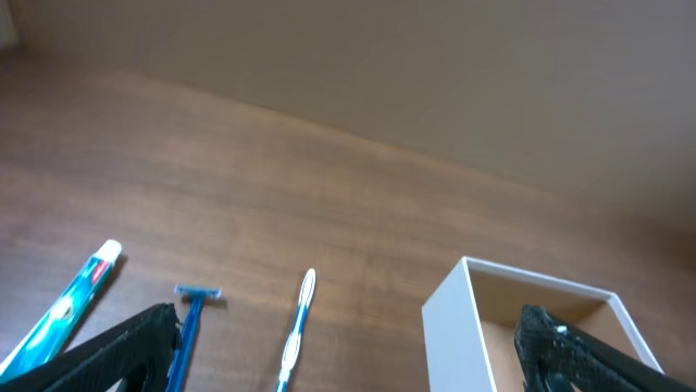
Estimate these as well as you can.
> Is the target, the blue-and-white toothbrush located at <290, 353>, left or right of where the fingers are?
Pretty sure it's left.
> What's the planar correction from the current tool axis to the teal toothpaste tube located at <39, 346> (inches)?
You'd move 9.7 inches left and 6.2 inches down.
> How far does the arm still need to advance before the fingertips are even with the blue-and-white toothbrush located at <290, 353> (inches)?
6.3 inches.
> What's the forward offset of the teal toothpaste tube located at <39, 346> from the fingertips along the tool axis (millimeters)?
That'd be 127 millimeters.
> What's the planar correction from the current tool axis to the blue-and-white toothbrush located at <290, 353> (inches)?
It's 2.1 inches left and 8.0 inches down.
